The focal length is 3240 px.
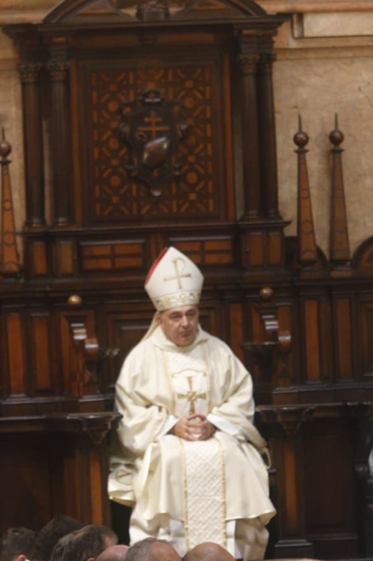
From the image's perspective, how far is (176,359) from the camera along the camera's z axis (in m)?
18.9

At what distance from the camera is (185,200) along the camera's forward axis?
66.5 feet

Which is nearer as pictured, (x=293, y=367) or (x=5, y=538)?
(x=5, y=538)

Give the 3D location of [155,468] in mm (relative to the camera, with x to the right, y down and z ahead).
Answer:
(-173, 1052, 18091)

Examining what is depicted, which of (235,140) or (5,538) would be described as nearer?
(5,538)

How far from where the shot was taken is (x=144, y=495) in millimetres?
18072

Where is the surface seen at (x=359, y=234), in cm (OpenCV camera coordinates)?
(112, -30, 2085)

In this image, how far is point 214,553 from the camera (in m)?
11.4

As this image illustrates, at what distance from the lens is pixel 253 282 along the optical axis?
19.9 meters

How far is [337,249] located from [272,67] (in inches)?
49.2

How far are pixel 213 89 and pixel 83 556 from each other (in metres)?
7.68

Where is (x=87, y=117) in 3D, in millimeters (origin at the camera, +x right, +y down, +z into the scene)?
(-613, -1007, 20069)

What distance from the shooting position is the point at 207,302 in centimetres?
2024

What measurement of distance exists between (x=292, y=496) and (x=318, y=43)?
340 cm

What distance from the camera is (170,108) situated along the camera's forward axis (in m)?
20.2

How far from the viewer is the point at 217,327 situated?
2025 cm

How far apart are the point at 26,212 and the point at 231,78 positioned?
1570mm

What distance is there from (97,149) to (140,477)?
2.78m

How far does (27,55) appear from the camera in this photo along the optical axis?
20074 millimetres

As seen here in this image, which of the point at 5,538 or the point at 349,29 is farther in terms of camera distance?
the point at 349,29

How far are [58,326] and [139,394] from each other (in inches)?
43.6
